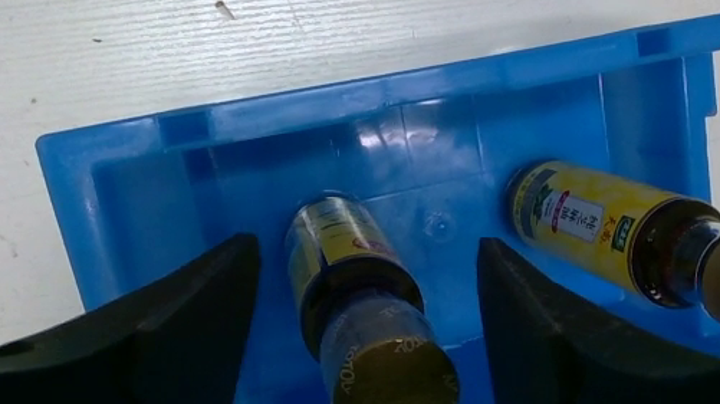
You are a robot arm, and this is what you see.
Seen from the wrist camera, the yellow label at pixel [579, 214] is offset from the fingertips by 7.8 centimeters to the right.
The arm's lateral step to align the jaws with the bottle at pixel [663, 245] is 9.1 centimeters to the right.
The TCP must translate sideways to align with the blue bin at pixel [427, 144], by 2.4 centimeters to the right.
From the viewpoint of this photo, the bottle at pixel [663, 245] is 17.3 centimeters away.
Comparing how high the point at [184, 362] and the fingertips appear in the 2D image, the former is lower.
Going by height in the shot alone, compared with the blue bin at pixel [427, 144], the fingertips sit lower.
